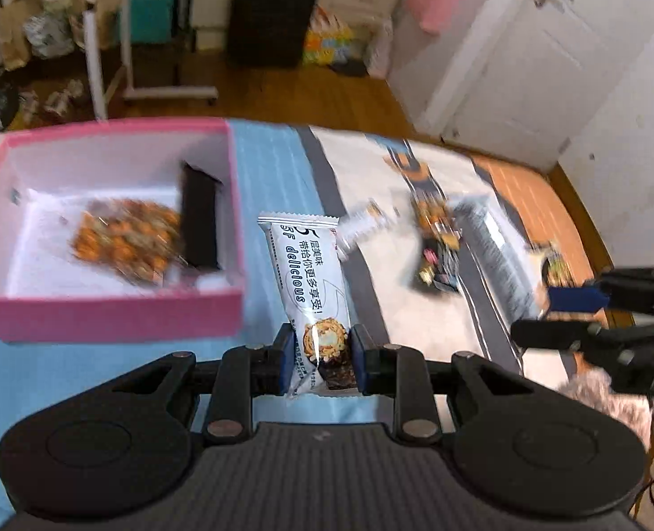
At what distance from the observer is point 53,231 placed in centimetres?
30.1

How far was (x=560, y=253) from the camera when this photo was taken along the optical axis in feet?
1.50

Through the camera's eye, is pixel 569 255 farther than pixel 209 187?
Yes

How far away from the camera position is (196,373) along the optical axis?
9.1 cm

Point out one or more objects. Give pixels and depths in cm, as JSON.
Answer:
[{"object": "pink box", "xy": [106, 322], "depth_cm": 23.5}, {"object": "bedspread", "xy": [279, 166], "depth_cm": 45.5}, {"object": "dark bar", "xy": [200, 220], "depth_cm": 33.6}]

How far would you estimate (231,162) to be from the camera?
0.976 ft

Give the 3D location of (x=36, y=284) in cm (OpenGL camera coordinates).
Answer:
(-32.8, -2.5, -26.8)

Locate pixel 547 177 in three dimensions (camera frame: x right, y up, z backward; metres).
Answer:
(1.340, 0.519, -1.647)

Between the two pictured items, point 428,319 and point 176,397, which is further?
point 428,319

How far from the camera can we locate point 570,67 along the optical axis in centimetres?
99.8

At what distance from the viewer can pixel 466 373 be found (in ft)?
0.27

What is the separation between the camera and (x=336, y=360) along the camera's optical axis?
0.14 metres

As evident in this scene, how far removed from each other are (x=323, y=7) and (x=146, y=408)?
70.81 inches

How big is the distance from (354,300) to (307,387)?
242mm

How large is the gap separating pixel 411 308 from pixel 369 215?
0.429 ft

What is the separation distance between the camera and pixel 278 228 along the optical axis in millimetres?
164

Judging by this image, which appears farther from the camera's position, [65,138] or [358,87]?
[358,87]

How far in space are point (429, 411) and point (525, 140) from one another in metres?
1.82
